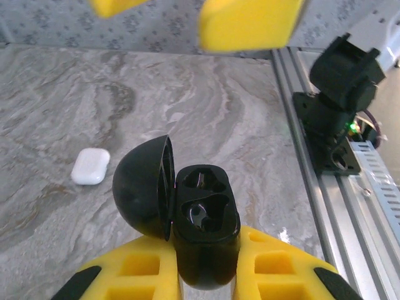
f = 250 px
Q1. Which lies at the greater depth: the black charging case at pixel <203, 216> or the arm mounts at pixel <341, 94>? Tell me briefly.
A1. the arm mounts

Q2. Figure out whether the surface at <172, 265> or the surface at <319, 238> is nearer the camera. Tell me briefly.
A2. the surface at <172, 265>

Q3. From where the camera is, is the surface at <226, 211> the more distant one compared to the small closed white case at pixel <90, 166>? Return a boolean.
A3. False

Q4. Let me know how far beyond the surface at <268, 18> the surface at <228, 126> sits along the viewing direction. No need to be exact. Tell me briefly.
A4. Estimated 35 centimeters.

